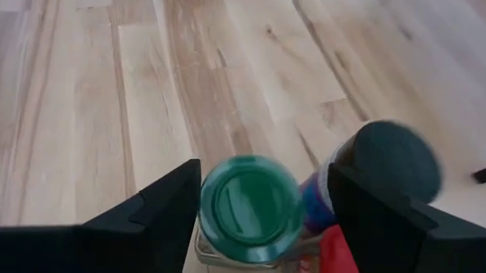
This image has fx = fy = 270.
Would the dark-lidded jar at (x=392, y=160) remain out ahead of the end effector after it moves 0.035 m forward? -> nope
What depth would a depth sensor at the camera report for the green-lidded jar at (x=252, y=199)? A rough figure will do. -> The distance between the lens and the green-lidded jar at (x=252, y=199) is 0.11 m.
How far do I shift left or right to line up with the dark-lidded jar at (x=392, y=160)? A rough figure will do. -> The lateral shift required before the jaws line up with the dark-lidded jar at (x=392, y=160) is 0.06 m to the right.
